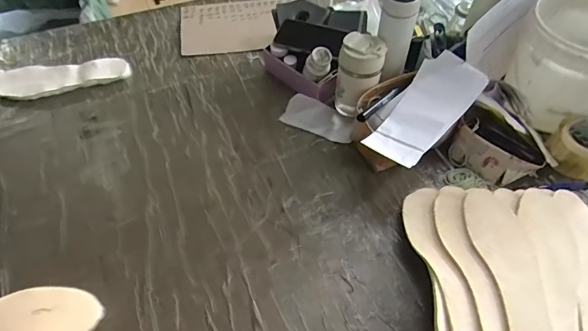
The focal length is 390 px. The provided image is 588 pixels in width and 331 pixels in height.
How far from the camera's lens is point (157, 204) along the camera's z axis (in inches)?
26.62

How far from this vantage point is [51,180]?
0.697 meters

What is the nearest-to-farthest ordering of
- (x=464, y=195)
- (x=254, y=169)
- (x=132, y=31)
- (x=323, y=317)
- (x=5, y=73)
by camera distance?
(x=323, y=317) → (x=464, y=195) → (x=254, y=169) → (x=5, y=73) → (x=132, y=31)

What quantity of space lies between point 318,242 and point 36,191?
496 mm

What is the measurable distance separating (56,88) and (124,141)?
203mm

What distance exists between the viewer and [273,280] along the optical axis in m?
0.600

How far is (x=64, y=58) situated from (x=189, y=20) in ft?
0.969

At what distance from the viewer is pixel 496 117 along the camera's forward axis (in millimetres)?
684

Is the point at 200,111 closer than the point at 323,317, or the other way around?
the point at 323,317

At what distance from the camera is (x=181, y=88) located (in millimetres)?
848

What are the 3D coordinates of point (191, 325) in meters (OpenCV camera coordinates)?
(-0.146, 0.227, 0.556)

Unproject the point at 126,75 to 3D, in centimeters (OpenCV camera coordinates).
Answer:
(-36.1, -19.3, 85.3)

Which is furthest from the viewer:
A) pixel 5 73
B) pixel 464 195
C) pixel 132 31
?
pixel 132 31

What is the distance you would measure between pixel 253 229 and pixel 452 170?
381 mm

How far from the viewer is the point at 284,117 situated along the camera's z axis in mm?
791

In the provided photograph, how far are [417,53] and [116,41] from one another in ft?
2.235

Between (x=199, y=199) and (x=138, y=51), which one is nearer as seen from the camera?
(x=199, y=199)

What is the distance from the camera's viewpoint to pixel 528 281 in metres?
0.554

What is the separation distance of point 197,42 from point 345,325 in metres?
0.711

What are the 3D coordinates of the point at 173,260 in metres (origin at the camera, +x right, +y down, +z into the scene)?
(-0.189, 0.149, 0.614)

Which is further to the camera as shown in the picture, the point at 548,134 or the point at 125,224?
the point at 548,134

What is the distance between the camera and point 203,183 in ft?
2.320

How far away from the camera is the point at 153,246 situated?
24.76 inches
